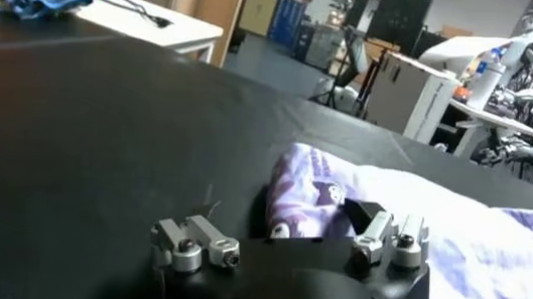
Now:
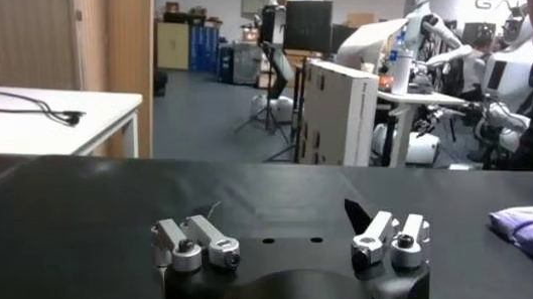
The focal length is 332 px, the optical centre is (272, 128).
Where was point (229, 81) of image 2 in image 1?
[301, 58]
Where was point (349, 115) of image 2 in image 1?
[414, 111]
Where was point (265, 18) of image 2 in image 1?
[357, 2]
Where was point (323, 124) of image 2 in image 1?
[383, 116]
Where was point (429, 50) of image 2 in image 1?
[523, 83]
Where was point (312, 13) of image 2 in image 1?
[408, 6]
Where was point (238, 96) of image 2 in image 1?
[305, 74]
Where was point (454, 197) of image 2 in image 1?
[505, 194]
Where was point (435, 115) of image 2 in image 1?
[507, 148]
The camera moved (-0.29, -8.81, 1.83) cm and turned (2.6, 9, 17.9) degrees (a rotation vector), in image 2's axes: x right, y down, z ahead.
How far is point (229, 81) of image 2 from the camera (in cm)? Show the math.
Same point in image 1: (301, 58)
Lens distortion: small
With the camera's turn undone = (301, 58) rotated by (-2.6, -9, -17.9) degrees = (229, 76)
Disparity in y = 76 - 81 = -5 px, too small to triangulate
Depth ≈ 660.9 cm
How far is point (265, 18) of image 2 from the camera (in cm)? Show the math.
Same point in image 1: (357, 2)
Lens distortion: small
With the camera's turn undone = (357, 2) rotated by (-2.6, -9, -17.9) degrees = (264, 10)
Disparity in y = 10 - 18 = -8 px, too small to triangulate
Depth ≈ 317.9 cm
